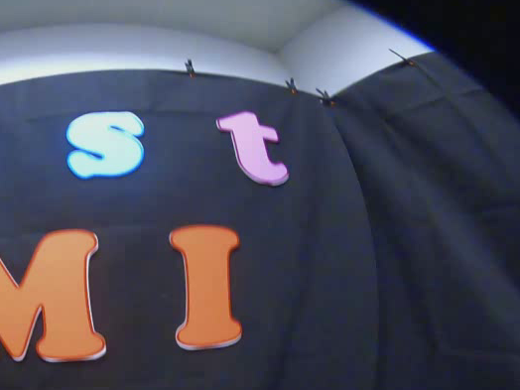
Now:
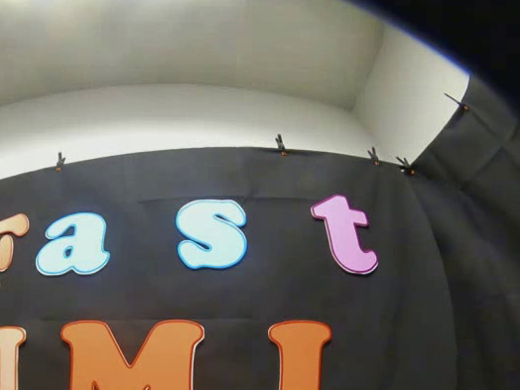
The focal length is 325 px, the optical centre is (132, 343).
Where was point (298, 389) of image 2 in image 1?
[207, 298]
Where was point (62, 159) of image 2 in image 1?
out of view
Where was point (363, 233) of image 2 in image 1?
[273, 148]
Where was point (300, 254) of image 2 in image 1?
[203, 164]
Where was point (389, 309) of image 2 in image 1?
[304, 220]
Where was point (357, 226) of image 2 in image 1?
[267, 141]
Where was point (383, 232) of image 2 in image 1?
[296, 150]
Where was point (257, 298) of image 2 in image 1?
[156, 205]
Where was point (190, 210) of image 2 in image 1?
[82, 123]
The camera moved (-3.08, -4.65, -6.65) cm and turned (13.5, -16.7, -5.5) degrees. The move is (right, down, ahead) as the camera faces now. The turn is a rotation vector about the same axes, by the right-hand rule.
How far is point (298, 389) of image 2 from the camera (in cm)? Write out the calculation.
Same point in image 1: (207, 298)
Lens distortion: too large to triangulate
Estimated depth ~ 68.1 cm
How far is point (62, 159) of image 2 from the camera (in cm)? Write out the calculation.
Same point in image 1: out of view, so can't triangulate
Estimated depth ~ 97.3 cm
